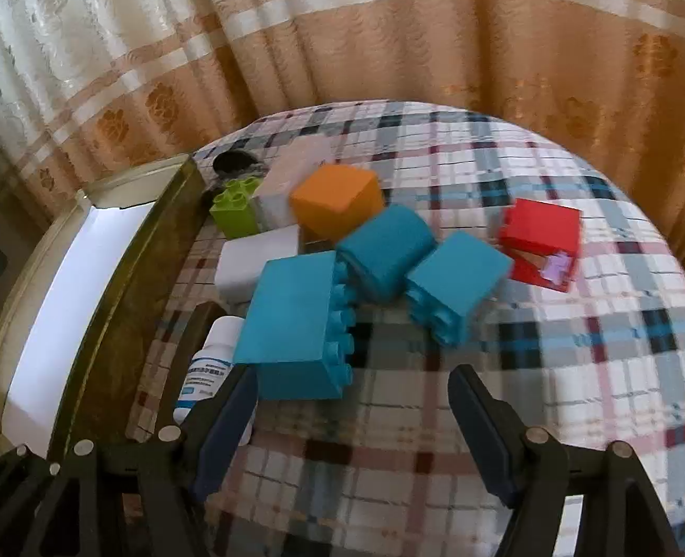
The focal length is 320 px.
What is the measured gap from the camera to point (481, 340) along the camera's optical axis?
0.454 feet

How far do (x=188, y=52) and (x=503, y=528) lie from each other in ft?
1.827

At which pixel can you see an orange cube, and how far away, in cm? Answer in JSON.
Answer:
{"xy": [337, 200], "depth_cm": 17.0}

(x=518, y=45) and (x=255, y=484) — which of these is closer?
(x=255, y=484)

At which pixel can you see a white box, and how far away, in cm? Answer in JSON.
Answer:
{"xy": [256, 258], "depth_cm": 18.2}

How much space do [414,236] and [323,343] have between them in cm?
6.7

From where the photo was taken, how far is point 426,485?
4.15 inches

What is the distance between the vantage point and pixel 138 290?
0.596ft

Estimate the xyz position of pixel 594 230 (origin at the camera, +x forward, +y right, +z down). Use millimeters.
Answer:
(147, 150, -29)

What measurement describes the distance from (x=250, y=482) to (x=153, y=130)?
51.9 centimetres

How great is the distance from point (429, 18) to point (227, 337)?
0.334 meters

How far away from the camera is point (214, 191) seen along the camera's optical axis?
238mm

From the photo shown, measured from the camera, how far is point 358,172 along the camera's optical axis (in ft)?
0.590

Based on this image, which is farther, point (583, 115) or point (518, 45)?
point (583, 115)

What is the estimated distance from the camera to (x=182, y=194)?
22.8cm

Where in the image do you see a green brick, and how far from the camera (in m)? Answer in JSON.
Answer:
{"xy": [235, 208], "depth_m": 0.196}

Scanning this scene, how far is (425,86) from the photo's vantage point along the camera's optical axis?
0.306 metres

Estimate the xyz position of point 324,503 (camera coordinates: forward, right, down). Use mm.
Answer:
(111, -8, 94)

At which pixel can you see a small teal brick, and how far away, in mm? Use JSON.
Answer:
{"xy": [455, 284], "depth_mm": 127}

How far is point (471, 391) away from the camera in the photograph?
88mm

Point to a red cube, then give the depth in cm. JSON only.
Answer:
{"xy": [542, 242], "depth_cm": 12.7}

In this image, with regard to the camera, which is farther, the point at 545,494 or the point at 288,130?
the point at 288,130

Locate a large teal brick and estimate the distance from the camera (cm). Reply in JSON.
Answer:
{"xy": [295, 326], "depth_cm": 12.6}
